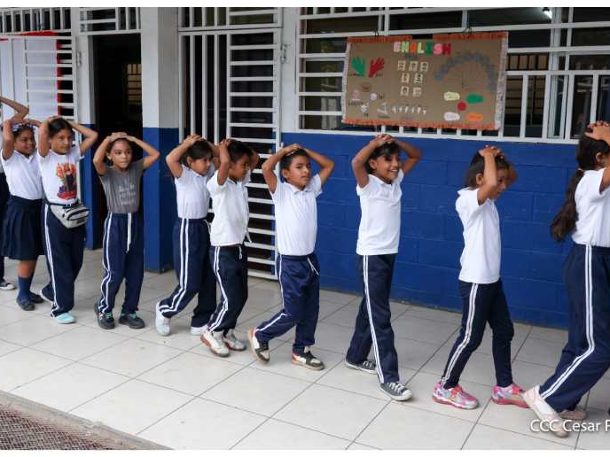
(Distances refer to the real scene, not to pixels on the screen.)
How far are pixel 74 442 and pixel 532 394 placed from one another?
2.26 m

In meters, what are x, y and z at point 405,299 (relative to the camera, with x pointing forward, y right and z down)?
(5.50, 0.82, 0.58)

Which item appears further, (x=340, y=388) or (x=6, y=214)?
(x=6, y=214)

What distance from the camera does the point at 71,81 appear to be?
692 cm

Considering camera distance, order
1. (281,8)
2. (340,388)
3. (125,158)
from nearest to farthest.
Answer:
(340,388), (125,158), (281,8)

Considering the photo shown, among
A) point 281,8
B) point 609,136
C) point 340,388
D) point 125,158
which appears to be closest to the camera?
point 609,136

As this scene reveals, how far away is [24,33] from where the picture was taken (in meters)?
7.06

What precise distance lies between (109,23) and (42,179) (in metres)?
2.41

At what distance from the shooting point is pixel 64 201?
476 cm

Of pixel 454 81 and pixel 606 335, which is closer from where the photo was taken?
pixel 606 335

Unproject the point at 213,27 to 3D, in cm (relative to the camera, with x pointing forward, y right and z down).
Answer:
(596, -82, -179)

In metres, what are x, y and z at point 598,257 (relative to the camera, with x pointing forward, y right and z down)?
(3.26, 1.41, 0.14)

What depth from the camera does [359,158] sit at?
364cm

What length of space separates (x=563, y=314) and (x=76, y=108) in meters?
4.96

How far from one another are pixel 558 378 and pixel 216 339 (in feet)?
6.68

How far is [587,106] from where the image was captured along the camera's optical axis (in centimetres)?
468

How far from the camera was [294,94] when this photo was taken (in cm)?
568

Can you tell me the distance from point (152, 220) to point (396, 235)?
3.23 meters

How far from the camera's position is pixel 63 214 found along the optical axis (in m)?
4.69

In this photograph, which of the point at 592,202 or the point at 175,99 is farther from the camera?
the point at 175,99

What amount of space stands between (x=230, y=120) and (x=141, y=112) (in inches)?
59.0

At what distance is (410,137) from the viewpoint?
520cm

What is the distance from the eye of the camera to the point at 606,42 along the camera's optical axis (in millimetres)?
4575
